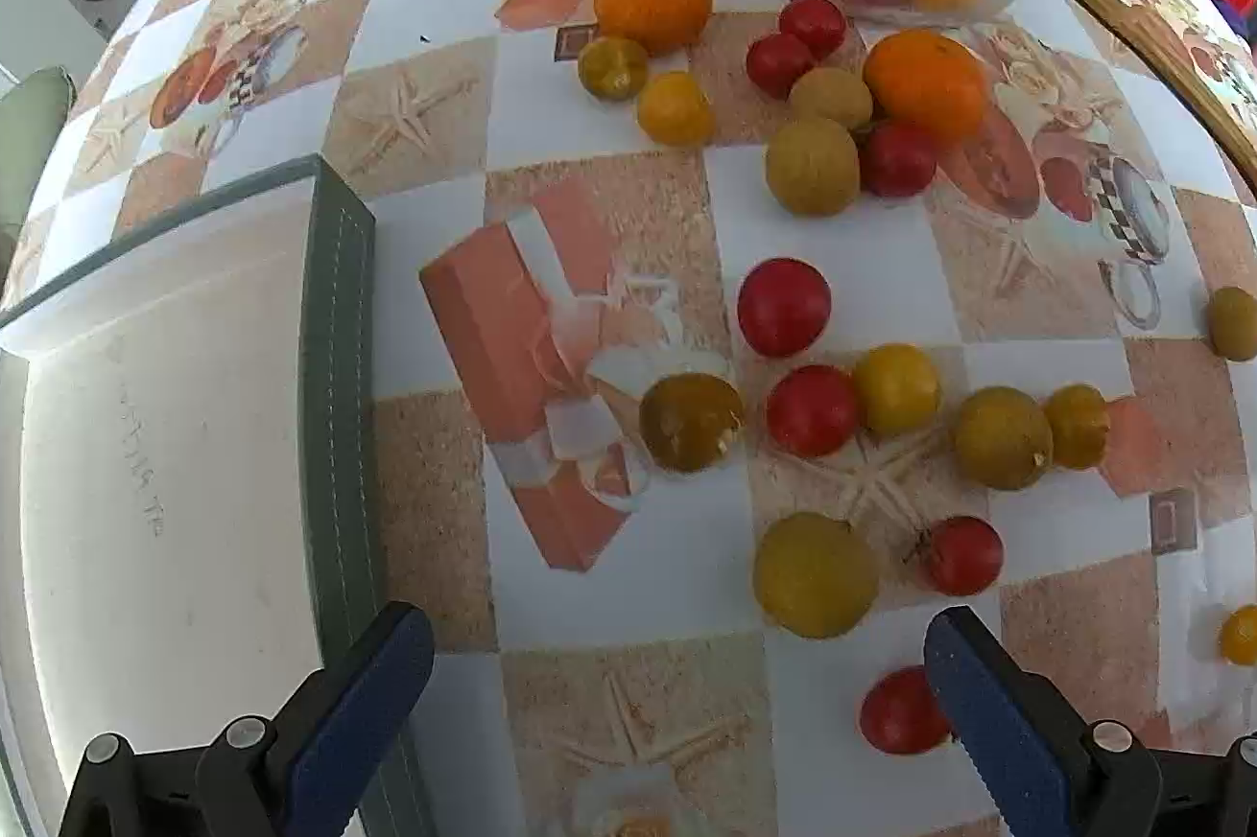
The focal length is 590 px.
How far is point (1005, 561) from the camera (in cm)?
13.8
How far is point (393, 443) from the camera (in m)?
0.143
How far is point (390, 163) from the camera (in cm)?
15.8
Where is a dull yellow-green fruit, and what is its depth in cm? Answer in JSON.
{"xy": [811, 156], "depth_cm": 13.4}
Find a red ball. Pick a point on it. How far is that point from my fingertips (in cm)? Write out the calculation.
Where the fingertips would meet: at (674, 591), depth ≈ 13.1 cm
Red ball: at (784, 299), depth ≈ 13.2 cm
Forward = object depth - fingertip depth = 13.2 - 13.1 = 0.1 cm
Right of the fingertips ≈ 2.5 cm
Down from the fingertips ≈ -6.6 cm
Distance = √(forward² + right² + down²) = √(0.1² + 2.5² + (-6.6)²) = 7.1 cm
